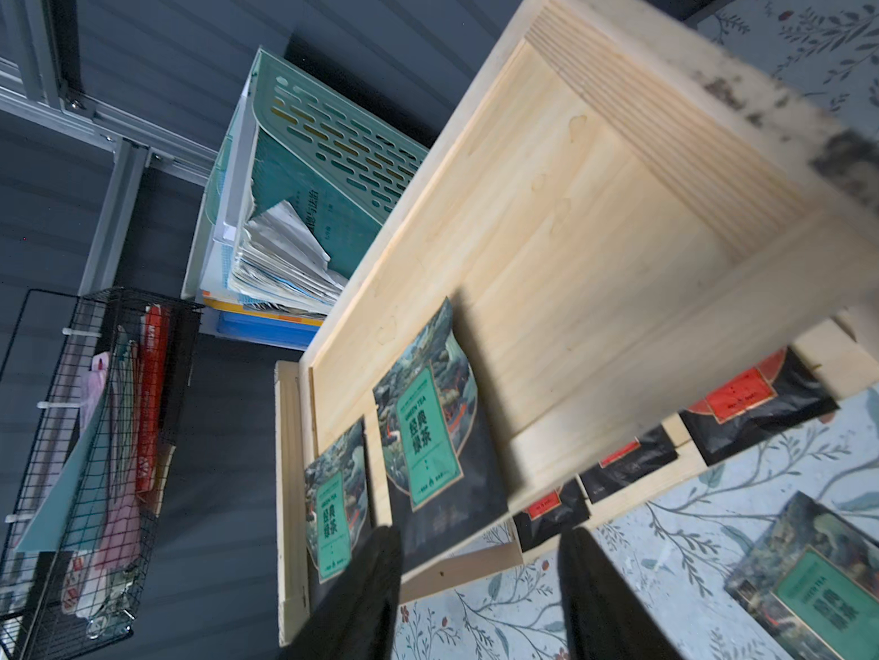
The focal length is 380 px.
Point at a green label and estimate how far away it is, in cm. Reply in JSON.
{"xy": [864, 631], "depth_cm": 20.5}
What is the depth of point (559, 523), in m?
0.326
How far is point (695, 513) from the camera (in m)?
0.276
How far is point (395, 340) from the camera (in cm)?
21.4
